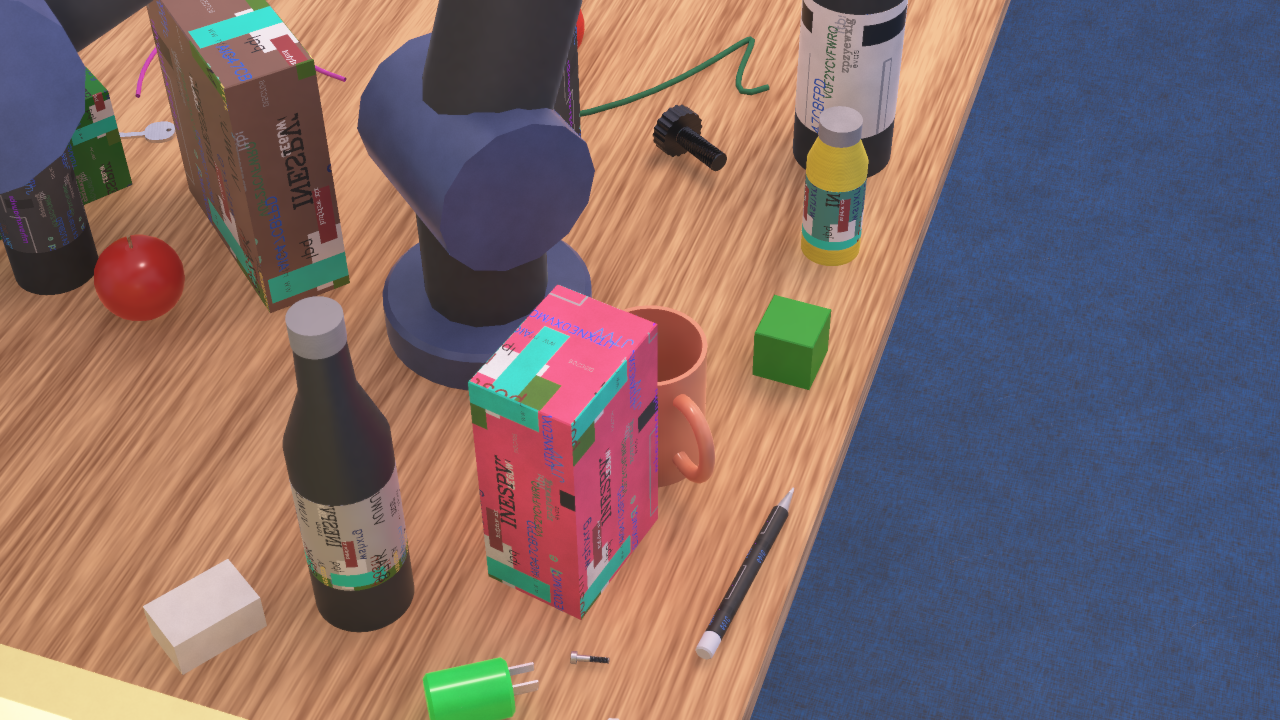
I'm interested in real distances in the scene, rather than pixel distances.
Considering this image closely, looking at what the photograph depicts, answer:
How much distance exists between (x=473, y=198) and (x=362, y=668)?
29.0cm

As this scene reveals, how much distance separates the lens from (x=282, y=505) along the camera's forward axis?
1158mm

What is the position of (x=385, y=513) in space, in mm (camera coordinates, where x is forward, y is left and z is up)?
(1029, 144, -87)

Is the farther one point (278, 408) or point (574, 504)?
point (278, 408)

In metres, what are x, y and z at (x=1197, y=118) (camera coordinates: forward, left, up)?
(2.804, -0.859, 0.372)

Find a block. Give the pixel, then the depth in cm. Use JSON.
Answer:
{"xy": [205, 616], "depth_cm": 106.2}

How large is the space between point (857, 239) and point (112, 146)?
1.827 ft

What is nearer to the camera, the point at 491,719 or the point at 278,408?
the point at 491,719

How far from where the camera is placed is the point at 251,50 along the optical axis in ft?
3.864

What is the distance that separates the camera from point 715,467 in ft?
3.866

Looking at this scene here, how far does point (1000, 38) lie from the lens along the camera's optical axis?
2961 millimetres

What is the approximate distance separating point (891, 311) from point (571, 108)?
288 mm

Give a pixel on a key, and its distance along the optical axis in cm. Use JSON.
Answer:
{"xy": [154, 133], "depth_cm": 143.0}

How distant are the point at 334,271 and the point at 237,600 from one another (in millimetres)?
302

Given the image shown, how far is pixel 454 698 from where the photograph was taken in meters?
1.014

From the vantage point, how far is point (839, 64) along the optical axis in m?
1.312

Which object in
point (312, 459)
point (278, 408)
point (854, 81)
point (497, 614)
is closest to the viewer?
point (312, 459)

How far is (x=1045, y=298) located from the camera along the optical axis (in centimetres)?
251.7

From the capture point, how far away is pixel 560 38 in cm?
110.0
